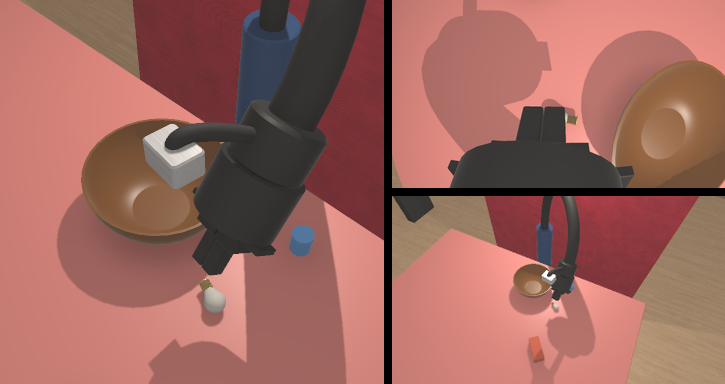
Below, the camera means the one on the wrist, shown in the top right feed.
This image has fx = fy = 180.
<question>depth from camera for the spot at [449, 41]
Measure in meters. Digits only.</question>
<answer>0.230</answer>
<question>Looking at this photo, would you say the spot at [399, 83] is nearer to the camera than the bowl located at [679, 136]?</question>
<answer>nope</answer>
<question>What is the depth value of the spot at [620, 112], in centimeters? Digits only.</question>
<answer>21.1</answer>
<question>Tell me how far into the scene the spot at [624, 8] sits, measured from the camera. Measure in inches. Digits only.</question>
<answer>8.2</answer>
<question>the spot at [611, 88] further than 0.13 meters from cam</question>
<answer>yep</answer>
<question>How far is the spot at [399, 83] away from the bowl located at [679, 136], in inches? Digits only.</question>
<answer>17.8</answer>
